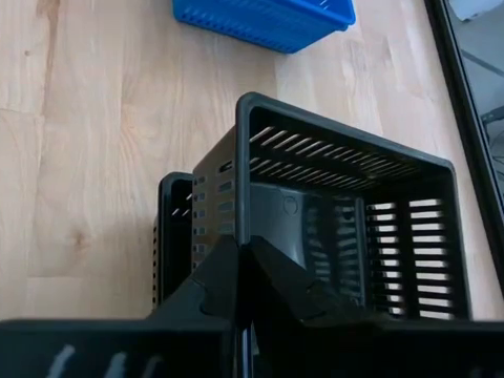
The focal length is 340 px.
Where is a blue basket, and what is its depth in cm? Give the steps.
Location: (282, 25)
Edges: (200, 26), (348, 26)
Apparent size = 348 − 200 = 148 px
Real size ≈ 11.8 cm
Distance from the camera = focal length × real size ÷ apparent size = 340 × 11.8 ÷ 148 = 27.1 cm
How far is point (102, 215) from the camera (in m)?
0.20
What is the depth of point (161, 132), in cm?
23.4
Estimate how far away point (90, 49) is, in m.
0.23
